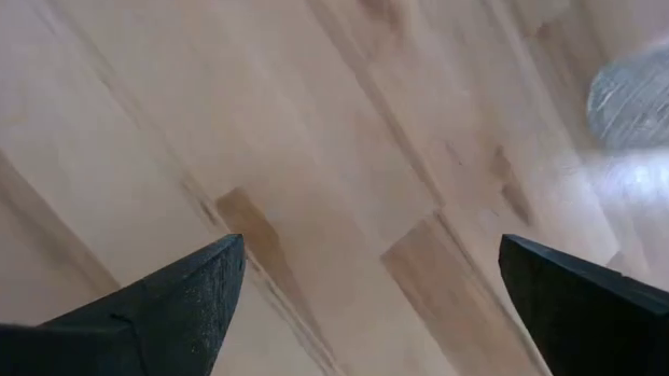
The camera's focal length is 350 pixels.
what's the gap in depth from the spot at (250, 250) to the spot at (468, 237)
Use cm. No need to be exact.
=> 3
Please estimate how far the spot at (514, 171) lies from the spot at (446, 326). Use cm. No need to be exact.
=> 9
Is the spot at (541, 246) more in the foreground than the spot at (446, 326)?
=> Yes.
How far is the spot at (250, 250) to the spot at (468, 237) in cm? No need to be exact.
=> 11
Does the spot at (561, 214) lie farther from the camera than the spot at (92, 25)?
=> Yes.
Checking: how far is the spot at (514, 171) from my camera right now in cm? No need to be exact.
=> 19
